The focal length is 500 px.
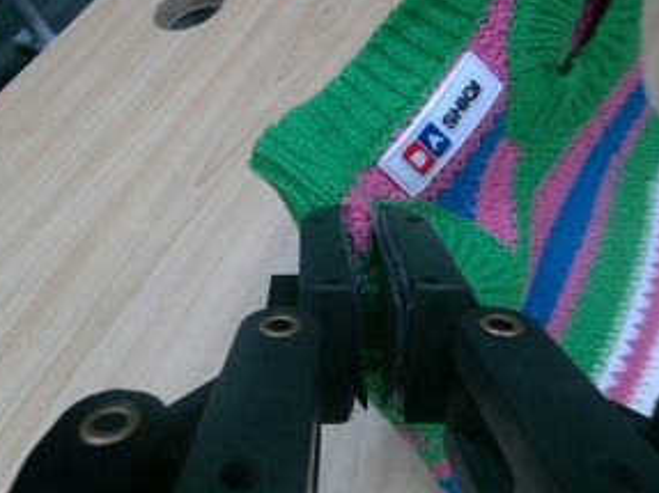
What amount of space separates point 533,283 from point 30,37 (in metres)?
1.79

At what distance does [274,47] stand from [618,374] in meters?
0.24

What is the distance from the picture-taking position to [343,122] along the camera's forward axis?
0.374ft

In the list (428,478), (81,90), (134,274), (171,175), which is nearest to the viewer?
(428,478)

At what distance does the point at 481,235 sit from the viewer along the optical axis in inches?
5.14

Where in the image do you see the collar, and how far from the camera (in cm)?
(361, 102), 11.7 cm

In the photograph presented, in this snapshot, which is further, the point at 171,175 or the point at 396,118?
the point at 171,175

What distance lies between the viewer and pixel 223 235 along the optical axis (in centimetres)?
22.5

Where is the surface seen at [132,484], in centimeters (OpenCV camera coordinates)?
(-2.1, 2.6, 5.3)

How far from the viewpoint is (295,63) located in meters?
0.28

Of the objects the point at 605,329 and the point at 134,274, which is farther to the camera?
the point at 134,274

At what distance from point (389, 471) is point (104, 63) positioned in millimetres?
294

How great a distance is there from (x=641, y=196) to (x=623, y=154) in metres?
0.02

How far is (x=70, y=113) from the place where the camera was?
295 millimetres

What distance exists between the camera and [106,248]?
23.4 cm

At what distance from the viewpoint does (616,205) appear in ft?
0.62

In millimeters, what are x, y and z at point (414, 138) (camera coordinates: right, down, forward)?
(20, -25, 119)

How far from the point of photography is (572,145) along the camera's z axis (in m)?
0.19
